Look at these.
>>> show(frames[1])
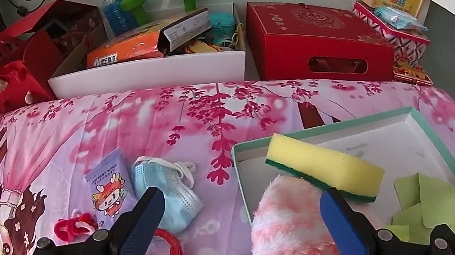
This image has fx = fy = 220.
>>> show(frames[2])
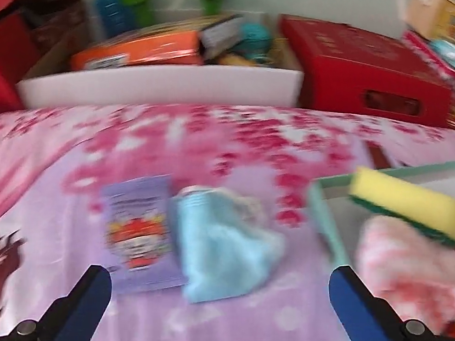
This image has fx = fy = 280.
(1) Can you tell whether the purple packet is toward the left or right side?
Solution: left
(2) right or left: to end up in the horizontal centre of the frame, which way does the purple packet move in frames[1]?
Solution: right
